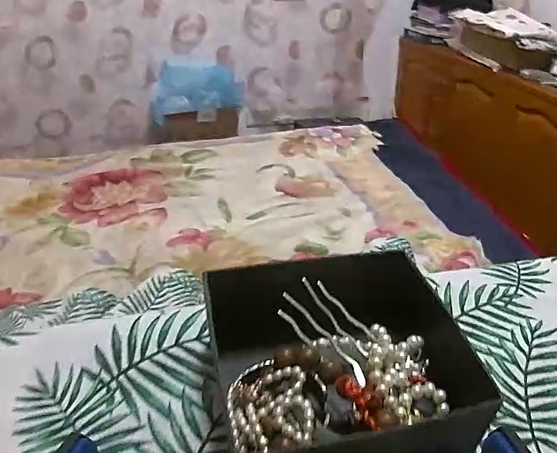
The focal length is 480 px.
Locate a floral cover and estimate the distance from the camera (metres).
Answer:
(154, 209), 1.054 metres

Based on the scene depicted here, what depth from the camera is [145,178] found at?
1.184m

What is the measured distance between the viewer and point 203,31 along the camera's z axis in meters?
1.921

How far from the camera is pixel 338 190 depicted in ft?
3.742

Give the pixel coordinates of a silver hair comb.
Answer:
[357, 370]

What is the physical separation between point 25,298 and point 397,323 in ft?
2.300

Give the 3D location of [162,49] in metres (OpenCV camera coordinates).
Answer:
(-0.491, -0.767, 1.904)

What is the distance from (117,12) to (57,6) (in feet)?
0.832

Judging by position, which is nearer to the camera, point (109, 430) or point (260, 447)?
point (260, 447)

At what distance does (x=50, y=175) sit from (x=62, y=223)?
0.919ft

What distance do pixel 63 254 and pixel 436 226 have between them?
78.7 centimetres

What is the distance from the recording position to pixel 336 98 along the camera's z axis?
2.177 meters

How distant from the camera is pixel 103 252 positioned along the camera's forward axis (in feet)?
2.930

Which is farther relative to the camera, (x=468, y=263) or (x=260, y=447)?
(x=468, y=263)

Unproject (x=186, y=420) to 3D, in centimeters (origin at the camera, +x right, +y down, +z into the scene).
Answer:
(-5.2, 10.7, 24.6)

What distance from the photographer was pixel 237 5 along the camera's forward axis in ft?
6.225

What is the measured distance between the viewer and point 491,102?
1.655 metres

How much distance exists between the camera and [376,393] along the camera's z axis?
23.1 cm

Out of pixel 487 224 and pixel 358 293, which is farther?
pixel 487 224
